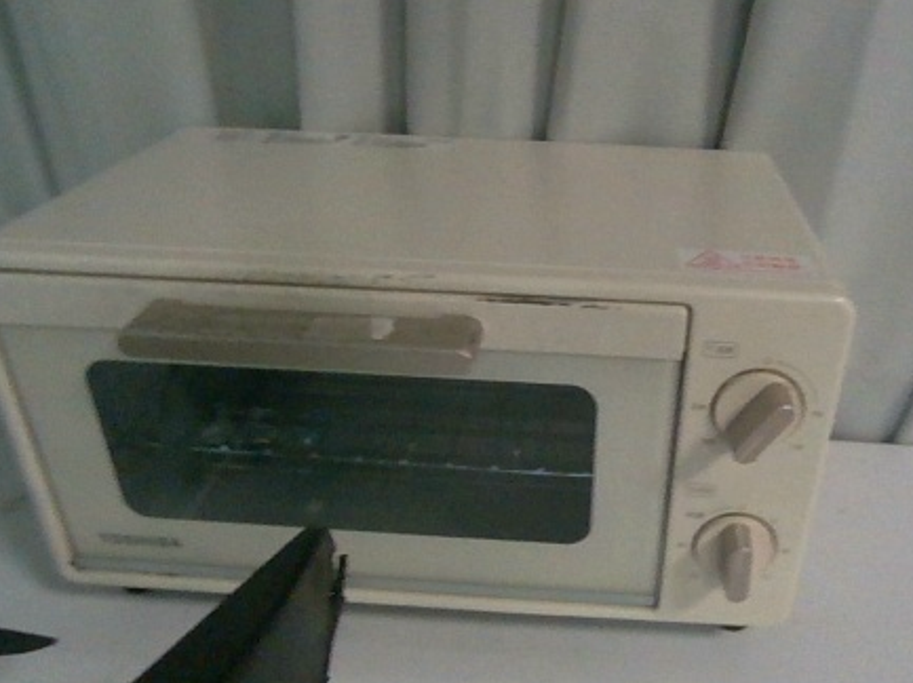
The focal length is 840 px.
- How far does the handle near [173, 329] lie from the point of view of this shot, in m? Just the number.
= 0.304
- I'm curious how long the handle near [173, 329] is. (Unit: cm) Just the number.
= 12.8
